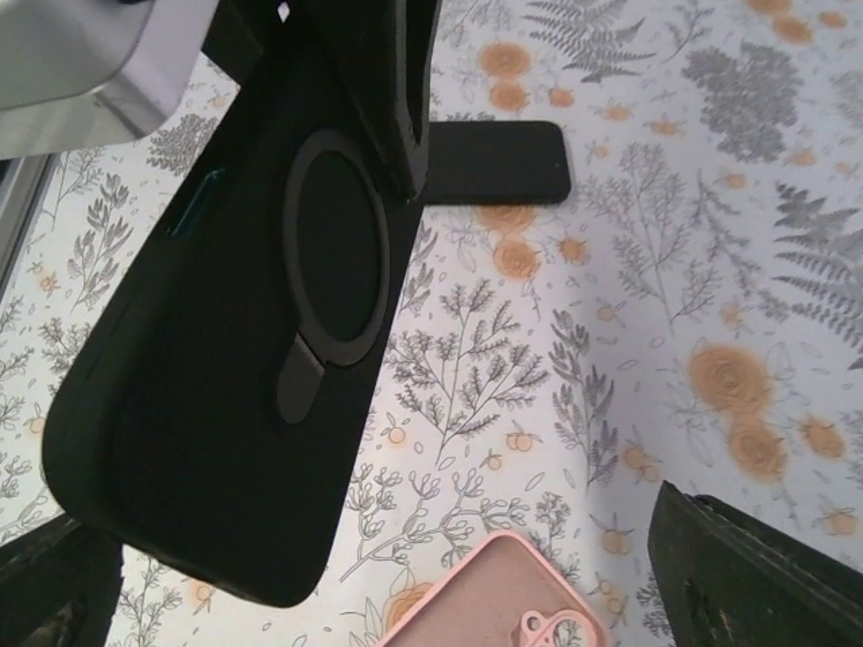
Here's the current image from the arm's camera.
**Please say whether the black phone case at column 205, row 417 appears left or right of the pink phone case at column 503, row 603 in the photo.**
left

**Vertically in the image, from the pink phone case at column 503, row 603 to the black phone case at column 205, row 417: up or down?**
up

**The black phone case at column 205, row 417 stays put while the pink phone case at column 503, row 603 is moved to it. Is that move closer to the camera or farther from the camera?**
closer

